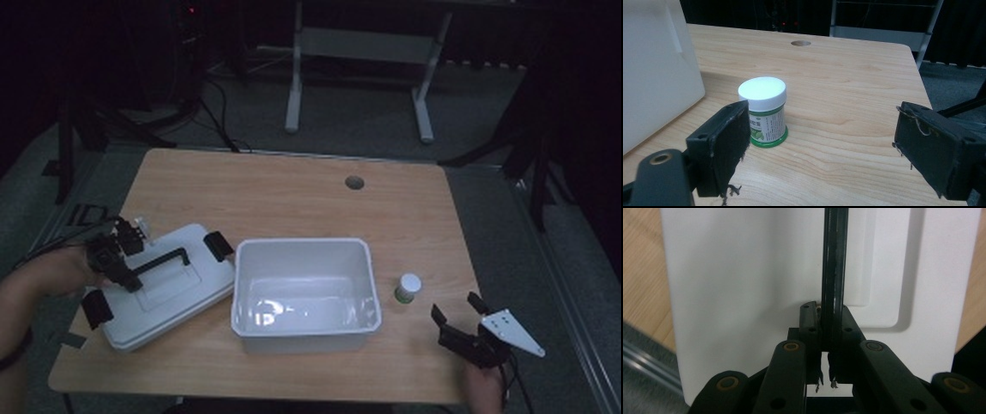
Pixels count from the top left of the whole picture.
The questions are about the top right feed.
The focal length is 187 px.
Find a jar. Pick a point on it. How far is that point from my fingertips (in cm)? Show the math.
Where the fingertips would meet: pixel (819, 113), depth ≈ 11.2 cm
Jar: pixel (763, 112), depth ≈ 15.1 cm
Ahead = object depth − fingertip depth = 15.1 − 11.2 = 3.9 cm
Right of the fingertips ≈ -4.2 cm
Down from the fingertips ≈ 0.1 cm
Straight-line distance = √(ahead² + right² + down²) = √(3.9² + (-4.2)² + 0.1²) = 5.7 cm
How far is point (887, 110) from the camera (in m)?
0.224
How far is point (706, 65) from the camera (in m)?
0.338
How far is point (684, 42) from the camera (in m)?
0.191
